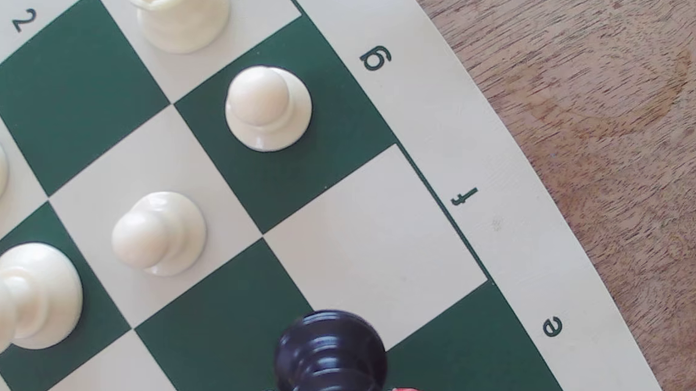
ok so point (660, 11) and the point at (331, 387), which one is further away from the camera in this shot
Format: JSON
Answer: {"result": "point (660, 11)"}
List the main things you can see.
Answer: Chess mat, white chess pieces, dark chess piece, wooden surface
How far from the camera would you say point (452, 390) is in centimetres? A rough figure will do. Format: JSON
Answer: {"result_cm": 17}
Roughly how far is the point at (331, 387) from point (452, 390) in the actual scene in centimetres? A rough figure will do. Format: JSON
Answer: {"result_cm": 6}
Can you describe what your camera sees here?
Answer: A green and white chess mat lies on a brown wood-grain surface, seen from above at an angle. Several white chess pieces stand on it, some cut off by the edges of the view. A dark piece is at the bottom, and letters run along the mat's pale border.
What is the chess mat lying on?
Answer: A brown wooden surface
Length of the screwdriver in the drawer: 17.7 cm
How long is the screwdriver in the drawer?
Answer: 17.7 cm
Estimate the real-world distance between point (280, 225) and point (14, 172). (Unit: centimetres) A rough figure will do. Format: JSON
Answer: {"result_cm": 7}
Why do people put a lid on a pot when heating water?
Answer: A lid keeps heat and steam in, so the water boils sooner.
